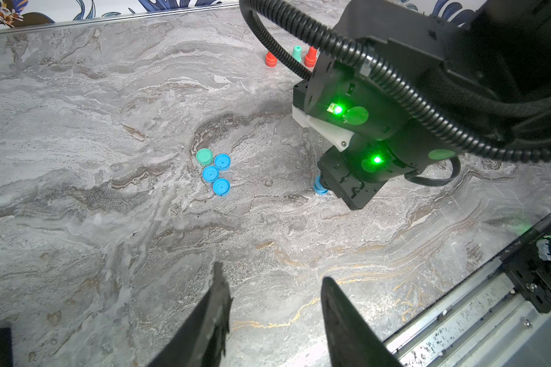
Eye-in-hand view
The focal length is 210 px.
Distance from the claw tips to the blue cap at column 221, row 185 is estimated at 245 mm.
Moving straight along its axis, the tool tip reaches the level of the green cap at column 203, row 155 after 254 mm.
The side-to-side move that centers the gripper on the green cap at column 203, row 155 is 119 mm to the left.
